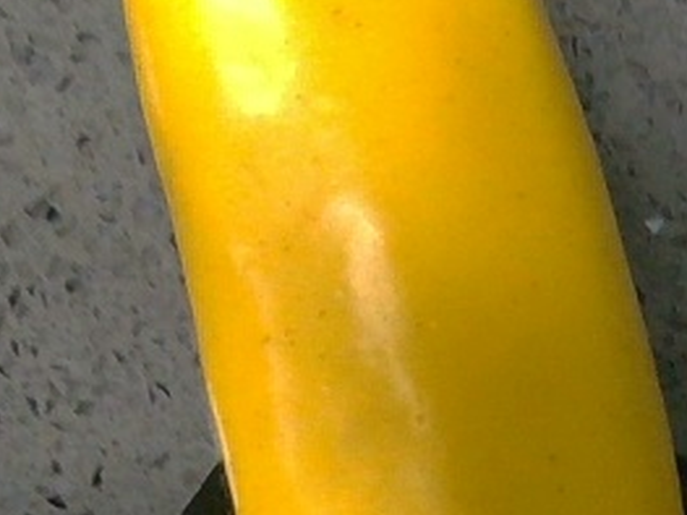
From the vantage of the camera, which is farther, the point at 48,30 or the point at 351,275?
the point at 48,30

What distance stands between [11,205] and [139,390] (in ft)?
0.09

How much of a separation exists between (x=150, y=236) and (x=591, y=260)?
6.2 cm

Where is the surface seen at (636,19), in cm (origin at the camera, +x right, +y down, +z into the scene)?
(3.9, -3.2, 13.9)

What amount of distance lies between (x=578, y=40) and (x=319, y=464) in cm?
8.5

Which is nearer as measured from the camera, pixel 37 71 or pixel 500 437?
pixel 500 437

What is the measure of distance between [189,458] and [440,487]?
5.4 centimetres

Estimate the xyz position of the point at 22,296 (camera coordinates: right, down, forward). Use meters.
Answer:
(-0.038, 0.005, 0.121)

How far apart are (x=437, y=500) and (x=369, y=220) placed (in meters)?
0.02

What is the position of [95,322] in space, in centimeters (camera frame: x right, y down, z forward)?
(-2.9, 0.8, 12.1)

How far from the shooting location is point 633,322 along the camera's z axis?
82mm

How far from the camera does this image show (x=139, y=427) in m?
0.12

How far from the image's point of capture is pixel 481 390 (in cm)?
7.2

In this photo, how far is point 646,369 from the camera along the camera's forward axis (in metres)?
0.08

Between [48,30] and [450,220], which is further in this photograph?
[48,30]

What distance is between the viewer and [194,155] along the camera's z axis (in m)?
0.08

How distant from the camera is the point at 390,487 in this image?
71 millimetres

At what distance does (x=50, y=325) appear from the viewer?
0.12 meters

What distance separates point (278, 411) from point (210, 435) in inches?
1.86

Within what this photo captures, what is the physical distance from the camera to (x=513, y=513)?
0.233 ft

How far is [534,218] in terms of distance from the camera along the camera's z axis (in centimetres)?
7.6
